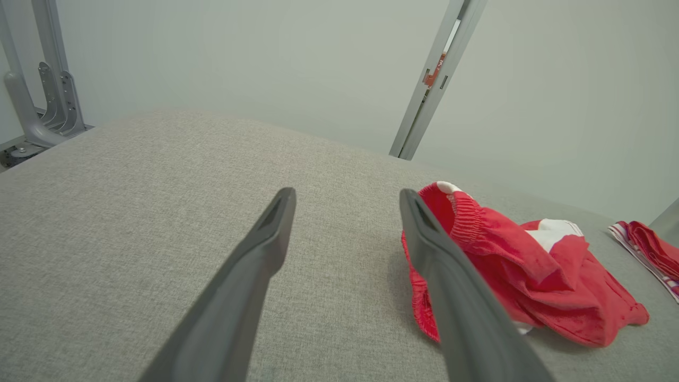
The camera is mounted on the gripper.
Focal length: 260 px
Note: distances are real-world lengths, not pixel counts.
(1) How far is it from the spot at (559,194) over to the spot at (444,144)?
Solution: 45.3 cm
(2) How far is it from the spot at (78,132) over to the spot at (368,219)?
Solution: 100.8 cm
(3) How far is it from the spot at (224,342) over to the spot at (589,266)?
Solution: 35.2 cm
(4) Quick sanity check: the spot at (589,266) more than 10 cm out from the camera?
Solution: Yes
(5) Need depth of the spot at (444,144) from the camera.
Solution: 77.0 cm
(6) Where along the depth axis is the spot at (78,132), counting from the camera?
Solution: 78.1 cm
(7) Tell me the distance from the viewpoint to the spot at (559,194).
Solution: 83.8 cm
